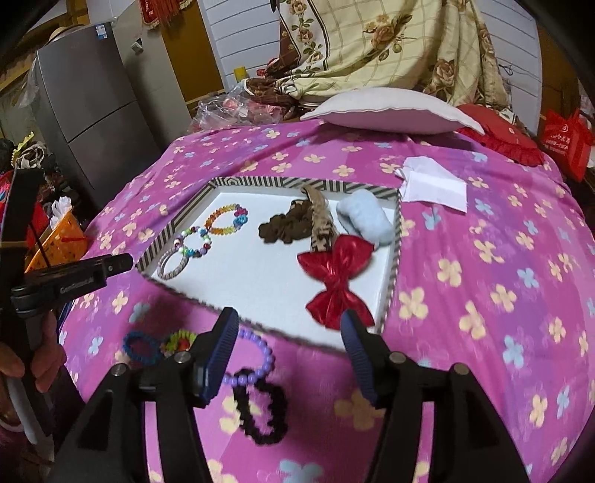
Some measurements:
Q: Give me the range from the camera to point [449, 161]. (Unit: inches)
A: 14.0 in
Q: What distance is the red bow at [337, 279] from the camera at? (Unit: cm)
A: 22.5 cm
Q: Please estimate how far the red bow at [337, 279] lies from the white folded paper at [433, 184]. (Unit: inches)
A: 9.5 in
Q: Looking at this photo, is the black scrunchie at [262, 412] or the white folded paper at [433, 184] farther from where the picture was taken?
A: the white folded paper
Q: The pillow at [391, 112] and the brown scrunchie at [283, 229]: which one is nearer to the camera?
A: the brown scrunchie
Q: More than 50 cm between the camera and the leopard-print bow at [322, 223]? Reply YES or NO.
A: NO
